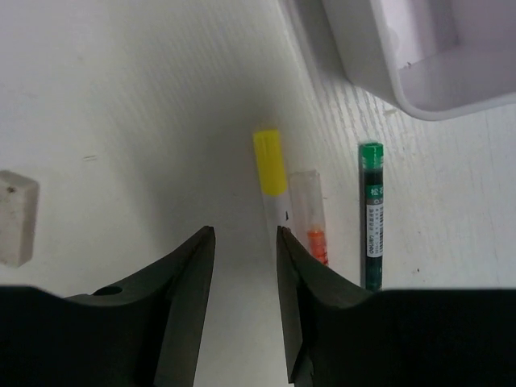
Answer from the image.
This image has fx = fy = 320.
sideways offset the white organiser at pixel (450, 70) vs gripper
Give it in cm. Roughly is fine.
7 to the right
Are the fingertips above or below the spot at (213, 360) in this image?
above
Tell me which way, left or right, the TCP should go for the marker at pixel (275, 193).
right
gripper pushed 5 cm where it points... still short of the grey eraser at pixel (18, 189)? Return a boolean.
false
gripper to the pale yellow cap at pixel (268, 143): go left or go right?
right
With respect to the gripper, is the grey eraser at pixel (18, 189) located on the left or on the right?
left
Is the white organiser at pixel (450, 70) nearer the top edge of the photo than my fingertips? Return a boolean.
true
